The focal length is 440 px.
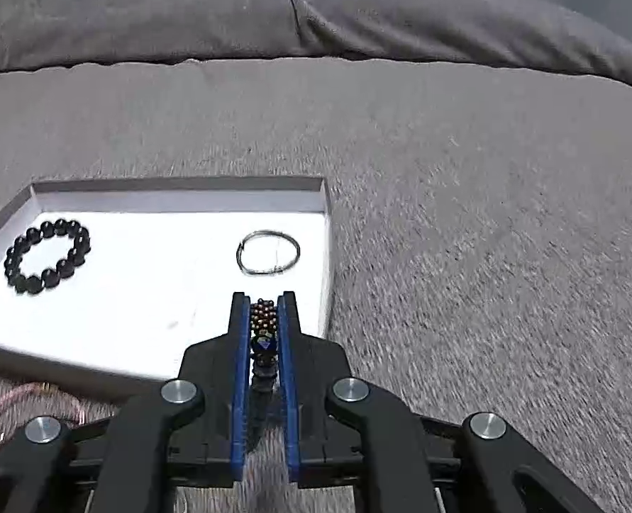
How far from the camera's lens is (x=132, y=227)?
0.35 meters

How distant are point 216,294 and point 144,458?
0.24 metres

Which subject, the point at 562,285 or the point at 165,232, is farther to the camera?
the point at 165,232

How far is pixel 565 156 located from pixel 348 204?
0.888 ft

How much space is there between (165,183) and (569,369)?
1.108 feet

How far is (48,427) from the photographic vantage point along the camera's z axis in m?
0.06

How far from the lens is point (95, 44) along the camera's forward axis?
0.69 m

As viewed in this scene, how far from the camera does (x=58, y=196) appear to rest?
0.36 m

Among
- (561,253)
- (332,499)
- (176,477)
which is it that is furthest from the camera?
(561,253)

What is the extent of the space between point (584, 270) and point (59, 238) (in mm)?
444

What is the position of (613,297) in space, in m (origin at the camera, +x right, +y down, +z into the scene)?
(0.227, 0.038, 0.274)

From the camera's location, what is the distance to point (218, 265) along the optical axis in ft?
1.04

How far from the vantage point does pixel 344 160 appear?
42.5 centimetres

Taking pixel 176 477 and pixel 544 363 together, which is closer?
pixel 176 477

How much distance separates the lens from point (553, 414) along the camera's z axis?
0.22 meters

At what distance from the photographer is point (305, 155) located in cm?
43.5

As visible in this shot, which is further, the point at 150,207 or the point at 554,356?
the point at 150,207

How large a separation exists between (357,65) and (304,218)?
0.40 meters

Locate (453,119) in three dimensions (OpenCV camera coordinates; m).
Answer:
(0.171, -0.161, 0.494)

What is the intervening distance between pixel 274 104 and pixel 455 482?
52.2cm

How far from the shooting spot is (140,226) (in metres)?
0.35

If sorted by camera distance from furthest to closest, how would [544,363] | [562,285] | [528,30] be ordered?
[528,30] → [562,285] → [544,363]

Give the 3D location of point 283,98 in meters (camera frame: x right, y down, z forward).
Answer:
(-0.040, -0.208, 0.547)
